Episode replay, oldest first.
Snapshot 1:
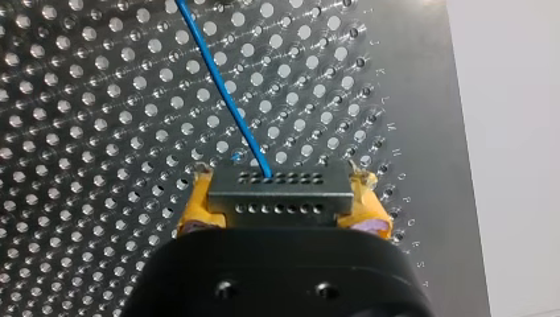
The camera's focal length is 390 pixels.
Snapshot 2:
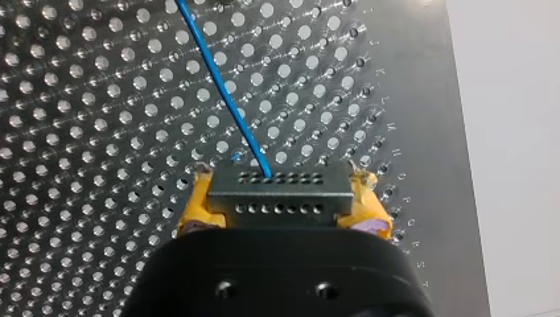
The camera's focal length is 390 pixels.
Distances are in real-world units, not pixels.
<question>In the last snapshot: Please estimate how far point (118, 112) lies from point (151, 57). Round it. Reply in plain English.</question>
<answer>The Euclidean distance from point (118, 112) to point (151, 57) measures 0.05 metres.</answer>
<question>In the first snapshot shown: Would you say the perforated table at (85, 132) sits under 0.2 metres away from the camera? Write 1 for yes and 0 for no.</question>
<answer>0</answer>
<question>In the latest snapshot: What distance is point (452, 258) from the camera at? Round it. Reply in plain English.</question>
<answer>The camera sees point (452, 258) at a depth of 0.32 metres.</answer>
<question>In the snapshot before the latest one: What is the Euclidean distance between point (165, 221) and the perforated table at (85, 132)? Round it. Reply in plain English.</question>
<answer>distance from point (165, 221) to the perforated table at (85, 132) is roughly 0.09 metres</answer>
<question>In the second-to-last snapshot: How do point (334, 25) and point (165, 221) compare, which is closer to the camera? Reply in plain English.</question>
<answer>Between point (334, 25) and point (165, 221), the one that comes first in depth is point (334, 25).</answer>
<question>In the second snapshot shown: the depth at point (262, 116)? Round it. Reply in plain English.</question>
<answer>Seen from the camera, point (262, 116) lies at a depth of 0.29 metres.</answer>
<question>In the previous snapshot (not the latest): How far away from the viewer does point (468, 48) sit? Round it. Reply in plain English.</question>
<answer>The distance between the camera and point (468, 48) comes out to 0.27 metres.</answer>
